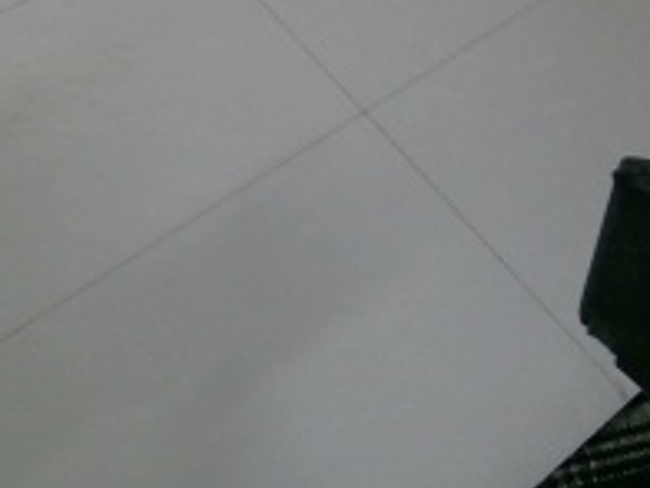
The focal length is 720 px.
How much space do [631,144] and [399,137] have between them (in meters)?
0.075

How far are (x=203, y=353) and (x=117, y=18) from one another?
0.112 meters

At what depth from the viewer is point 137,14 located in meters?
0.224

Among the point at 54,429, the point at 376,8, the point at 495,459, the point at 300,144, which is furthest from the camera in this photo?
the point at 376,8

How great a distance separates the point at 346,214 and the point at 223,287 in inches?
1.69

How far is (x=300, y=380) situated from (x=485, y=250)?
0.224 ft

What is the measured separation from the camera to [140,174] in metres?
0.201

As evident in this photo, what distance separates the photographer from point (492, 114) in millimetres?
240

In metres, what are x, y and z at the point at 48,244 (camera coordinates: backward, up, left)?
(-0.185, 0.000, 0.075)

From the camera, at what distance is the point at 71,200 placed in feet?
0.630

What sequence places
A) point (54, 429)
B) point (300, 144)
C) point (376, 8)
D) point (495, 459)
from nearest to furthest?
point (54, 429)
point (495, 459)
point (300, 144)
point (376, 8)

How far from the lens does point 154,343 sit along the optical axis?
7.16 inches

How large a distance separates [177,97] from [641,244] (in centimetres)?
15.6

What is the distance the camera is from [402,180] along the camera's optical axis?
0.222 meters

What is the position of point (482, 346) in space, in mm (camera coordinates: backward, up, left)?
(-206, -28, -41)

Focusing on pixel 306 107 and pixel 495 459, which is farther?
pixel 306 107

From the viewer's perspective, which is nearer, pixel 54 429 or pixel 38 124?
pixel 54 429

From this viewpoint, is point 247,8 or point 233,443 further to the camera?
point 247,8

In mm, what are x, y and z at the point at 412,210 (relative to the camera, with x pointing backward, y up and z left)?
(-218, 10, -24)

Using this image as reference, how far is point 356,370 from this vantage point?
193mm

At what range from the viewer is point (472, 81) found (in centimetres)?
24.3

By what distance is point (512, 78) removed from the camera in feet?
0.813

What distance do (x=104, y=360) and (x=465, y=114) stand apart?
13.5cm
